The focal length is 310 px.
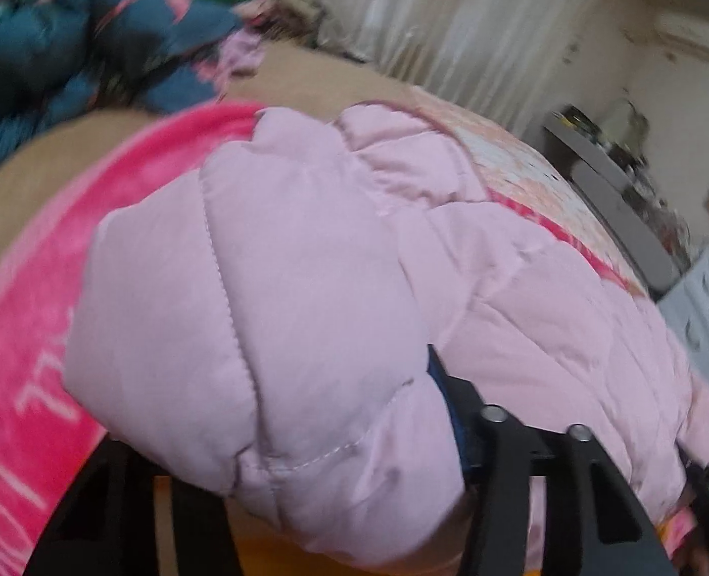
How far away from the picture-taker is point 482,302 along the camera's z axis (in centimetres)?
15.4

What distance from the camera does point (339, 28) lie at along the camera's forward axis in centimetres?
176.1

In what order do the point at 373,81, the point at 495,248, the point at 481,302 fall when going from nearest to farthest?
the point at 481,302 < the point at 495,248 < the point at 373,81

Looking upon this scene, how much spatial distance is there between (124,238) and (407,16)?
8.268 ft

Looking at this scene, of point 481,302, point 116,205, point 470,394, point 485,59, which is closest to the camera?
point 470,394

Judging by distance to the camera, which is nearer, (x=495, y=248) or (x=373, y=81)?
(x=495, y=248)

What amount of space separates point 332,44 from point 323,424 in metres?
2.59

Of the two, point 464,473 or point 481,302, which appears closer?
point 464,473

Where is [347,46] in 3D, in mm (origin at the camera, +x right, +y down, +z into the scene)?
(-44, -1857, 1872)

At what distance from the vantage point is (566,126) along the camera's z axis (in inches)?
72.96

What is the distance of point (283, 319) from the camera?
6.5 cm

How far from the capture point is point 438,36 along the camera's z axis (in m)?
1.70

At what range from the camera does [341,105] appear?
2.042 feet

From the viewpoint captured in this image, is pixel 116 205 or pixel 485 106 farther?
pixel 485 106

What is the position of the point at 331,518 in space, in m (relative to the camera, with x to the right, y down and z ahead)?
(-0.005, 0.052, 0.055)

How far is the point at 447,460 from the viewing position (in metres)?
0.06

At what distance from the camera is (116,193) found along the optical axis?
232 mm

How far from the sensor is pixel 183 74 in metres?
0.39

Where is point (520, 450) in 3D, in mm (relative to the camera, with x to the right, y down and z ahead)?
(40, 40, 61)

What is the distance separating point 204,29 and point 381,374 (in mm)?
672

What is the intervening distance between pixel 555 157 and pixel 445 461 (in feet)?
9.77

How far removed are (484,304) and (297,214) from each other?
11.5cm
